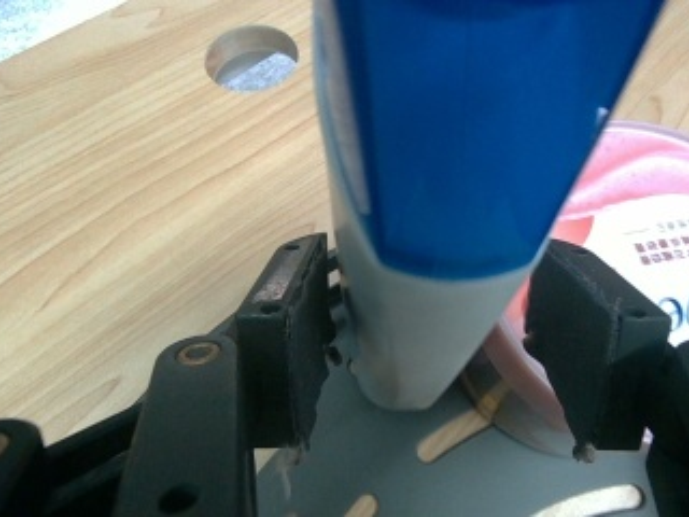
[INFO] estimated depth of the point at [48, 395]: 18.6 cm
[INFO] estimated depth of the point at [69, 188]: 22.8 cm
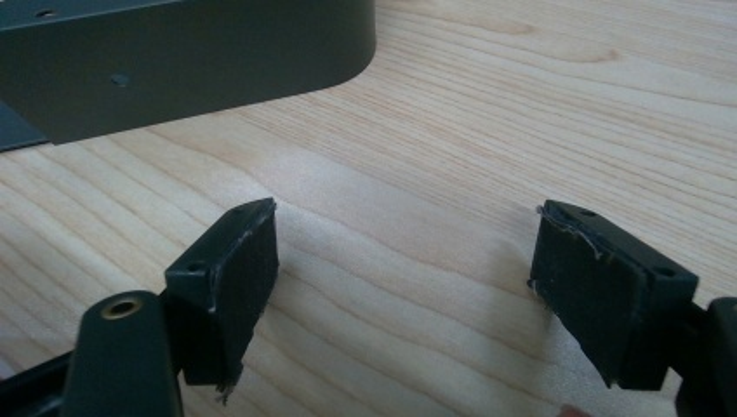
[INFO] estimated depth of the point at [376, 70]: 14.3 cm
[INFO] estimated depth of the point at [398, 150]: 12.5 cm
